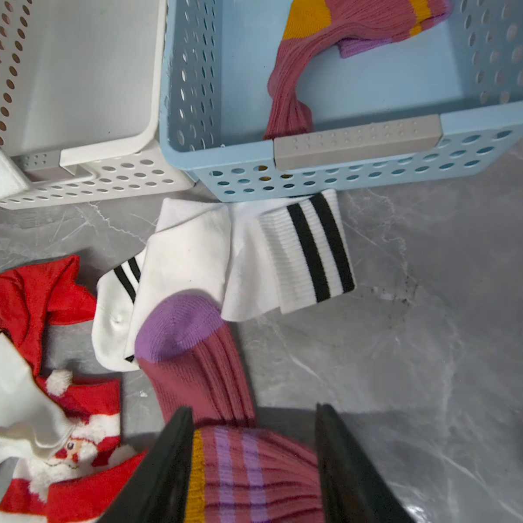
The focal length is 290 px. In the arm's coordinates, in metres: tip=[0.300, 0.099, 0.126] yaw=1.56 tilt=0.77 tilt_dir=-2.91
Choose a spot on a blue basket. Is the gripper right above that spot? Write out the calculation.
Blue basket: pixel (498, 73)
Spot straight below the gripper: (284, 381)
Error right in the image ≈ 0.146 m
Error up in the image ≈ 0.182 m
Image right, in the arm's axes = (cos(yaw), sin(yaw)) = (cos(1.56), sin(1.56)) = (0.011, 1.000)
Image up, in the arm's axes = (-sin(yaw), cos(yaw)) = (-1.000, 0.011)
Move = error right * image right + error up * image up = 0.146 * (0.011, 1.000) + 0.182 * (-1.000, 0.011) = (-0.180, 0.148) m
New position = tip + move = (0.300, 0.099) + (-0.180, 0.148) = (0.120, 0.247) m
Length of the move = sqrt((-0.180)^2 + 0.148^2) = 0.233 m
Lined up (within 0.02 m)? 0.233 >= 0.02, so no
